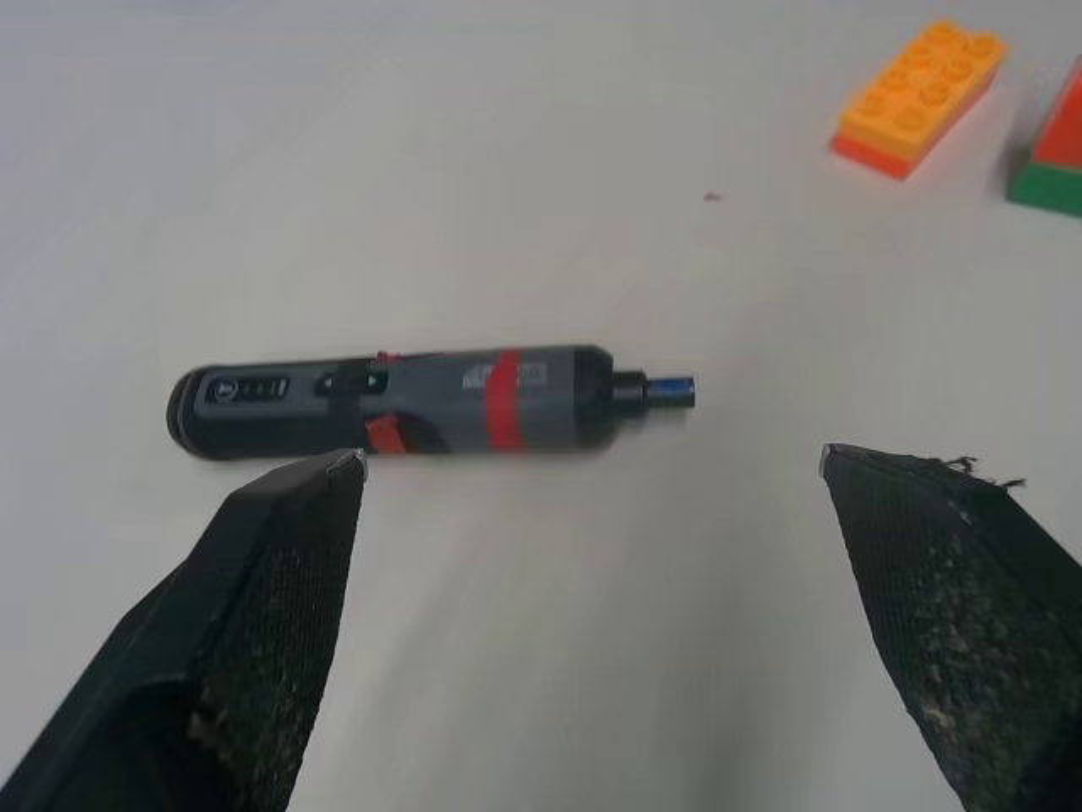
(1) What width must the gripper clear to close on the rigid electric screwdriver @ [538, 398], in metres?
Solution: 0.031 m
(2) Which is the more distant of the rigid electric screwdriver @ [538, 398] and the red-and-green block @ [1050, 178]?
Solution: the red-and-green block
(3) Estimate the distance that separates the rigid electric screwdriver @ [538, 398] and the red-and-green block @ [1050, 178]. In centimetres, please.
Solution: 19.1 cm
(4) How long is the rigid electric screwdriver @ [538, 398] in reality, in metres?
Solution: 0.175 m
